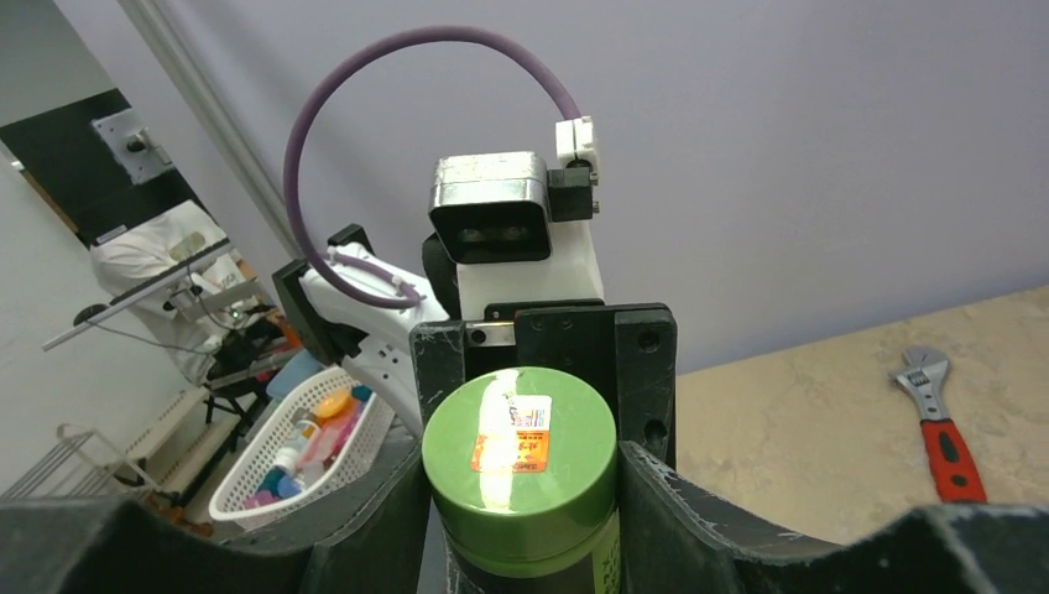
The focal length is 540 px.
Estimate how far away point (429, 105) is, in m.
0.66
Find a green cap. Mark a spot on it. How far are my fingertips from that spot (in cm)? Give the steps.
Where the fingertips would meet: pixel (525, 436), depth ≈ 14.6 cm
Green cap: pixel (518, 438), depth ≈ 13.0 cm
Forward = object depth - fingertip depth = 13.0 - 14.6 = -1.6 cm
Right of the fingertips ≈ -0.1 cm
Down from the fingertips ≈ -0.3 cm
Distance = sqrt(forward^2 + right^2 + down^2) = sqrt((-1.6)^2 + (-0.1)^2 + (-0.3)^2) = 1.6 cm
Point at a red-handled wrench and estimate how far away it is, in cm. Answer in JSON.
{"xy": [951, 464], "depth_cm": 51.6}
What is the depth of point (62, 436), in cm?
207.6
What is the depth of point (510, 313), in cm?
22.2
